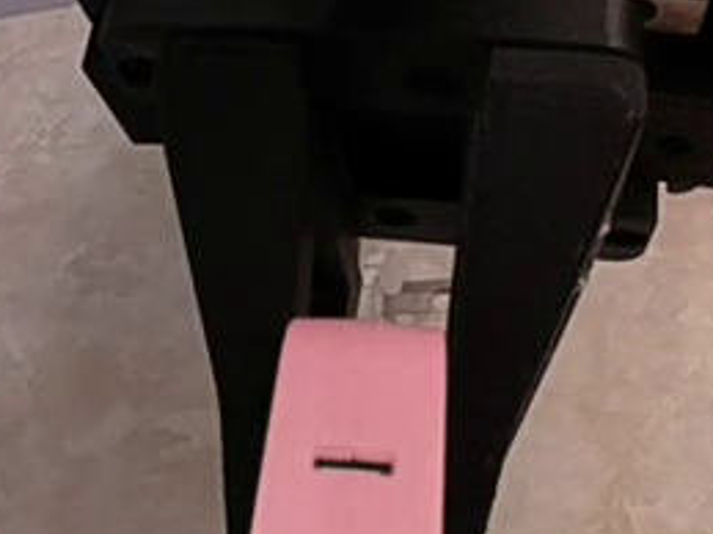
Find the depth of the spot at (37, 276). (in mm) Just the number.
362
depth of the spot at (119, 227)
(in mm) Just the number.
377
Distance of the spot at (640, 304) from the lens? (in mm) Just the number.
310
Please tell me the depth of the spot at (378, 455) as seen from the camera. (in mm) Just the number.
86
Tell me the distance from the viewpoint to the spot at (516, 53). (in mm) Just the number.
114
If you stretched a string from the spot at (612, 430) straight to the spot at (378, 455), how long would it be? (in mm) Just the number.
204
